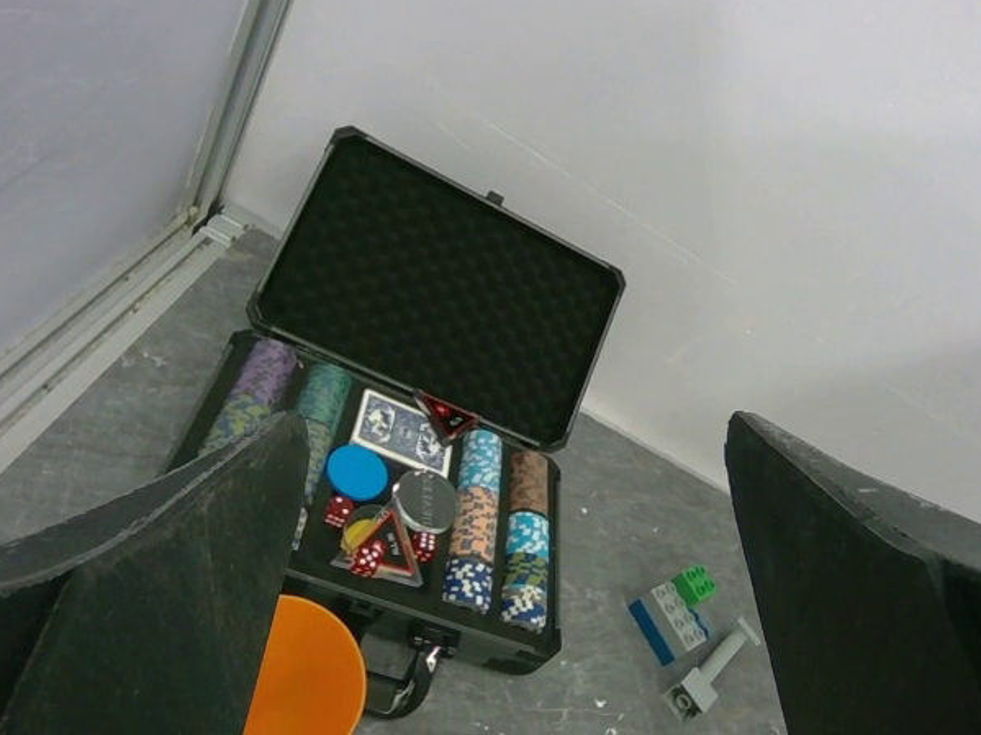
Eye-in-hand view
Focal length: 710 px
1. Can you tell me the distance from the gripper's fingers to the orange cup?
299 mm.
